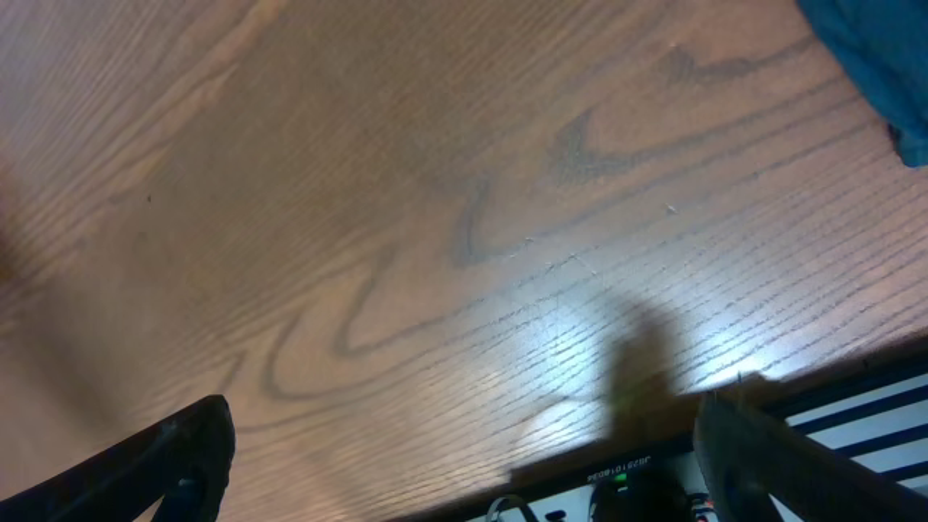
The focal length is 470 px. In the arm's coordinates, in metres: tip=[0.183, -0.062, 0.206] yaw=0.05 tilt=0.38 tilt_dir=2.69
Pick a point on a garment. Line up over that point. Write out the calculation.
Garment: at (872, 31)
Where the gripper would land: (577, 233)
Error right in the picture ≈ 0.128 m
Error up in the picture ≈ 0.107 m
Picture right, in the arm's axes = (cos(yaw), sin(yaw)) = (cos(0.05), sin(0.05)) = (0.999, 0.050)
Picture up, in the arm's axes = (-sin(yaw), cos(yaw)) = (-0.050, 0.999)
Move = error right × picture right + error up × picture up = 0.128 × (0.999, 0.050) + 0.107 × (-0.050, 0.999) = (0.123, 0.113) m
New position = tip + move = (0.183, -0.062) + (0.123, 0.113) = (0.306, 0.051) m
Length of the move = √(0.123² + 0.113²) = 0.167 m
Lined up before moving (within 0.02 m)? 0.167 ≥ 0.02, so no
